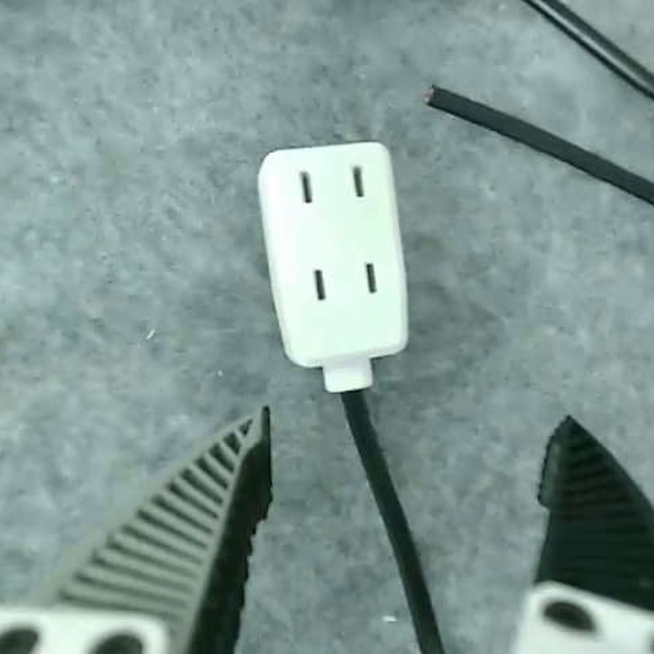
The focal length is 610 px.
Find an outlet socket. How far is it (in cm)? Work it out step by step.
Position in the image: (333, 254)
Endpoints: (320, 146), (352, 388)
Apparent size = sqrt((352 - 320)**2 + (388 - 146)**2) = 244 px
True size ~ 5.7 cm
Depth = focal length * true size / apparent size = 610 * 5.7 / 244 = 14.2 cm
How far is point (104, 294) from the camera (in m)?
0.15
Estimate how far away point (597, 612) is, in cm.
7.5
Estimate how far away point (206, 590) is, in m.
0.08
